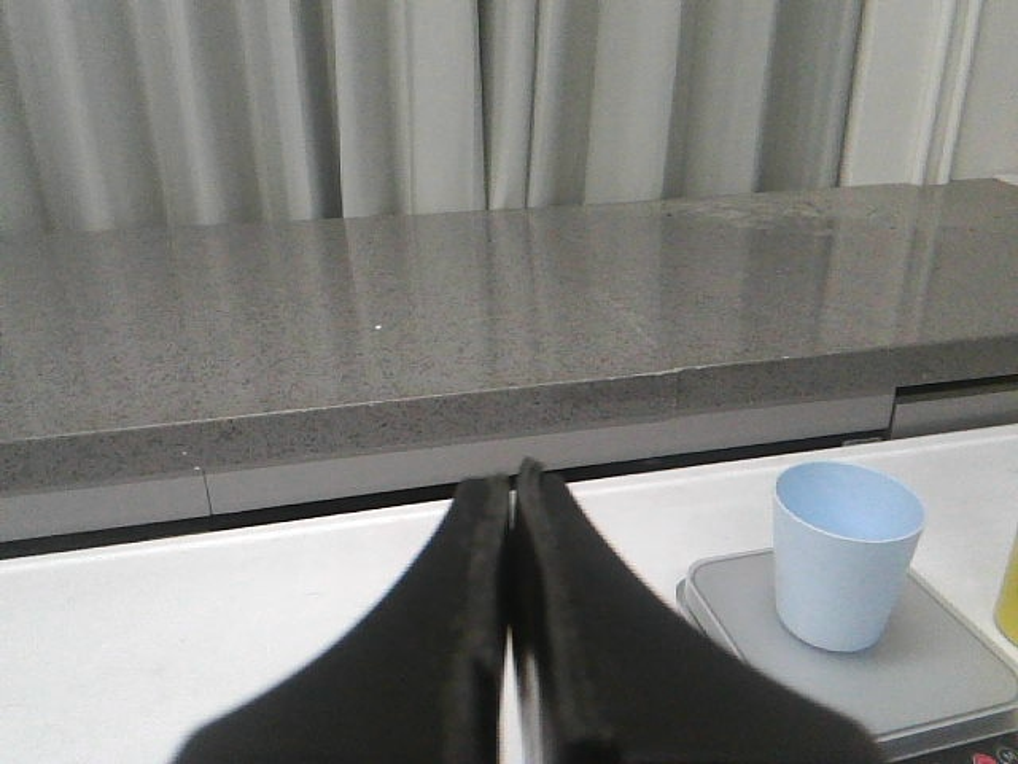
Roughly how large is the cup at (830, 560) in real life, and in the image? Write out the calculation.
Real size ≈ 10.1 cm
Edge pixels: (804, 640), (861, 468)
Size in the image = √((861 − 804)² + (640 − 468)²) = 181 px
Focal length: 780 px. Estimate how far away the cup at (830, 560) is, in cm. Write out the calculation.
Depth = focal length × real size ÷ size in the image = 780 × 10.1 ÷ 181 = 43.5 cm
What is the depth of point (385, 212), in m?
1.181
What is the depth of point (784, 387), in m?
0.663
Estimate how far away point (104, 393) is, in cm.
61.4
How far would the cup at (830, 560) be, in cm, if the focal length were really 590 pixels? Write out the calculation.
Depth = focal length × real size ÷ size in the image = 590 × 10.1 ÷ 181 = 32.9 cm
